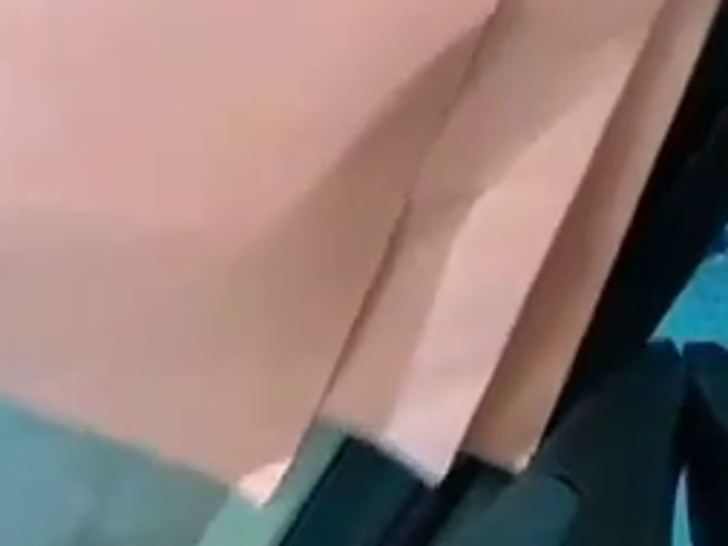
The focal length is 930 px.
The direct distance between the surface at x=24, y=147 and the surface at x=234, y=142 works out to 0.8 inches.
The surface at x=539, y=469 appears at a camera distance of 2.8 inches.
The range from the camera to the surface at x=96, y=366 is 4.3 inches.
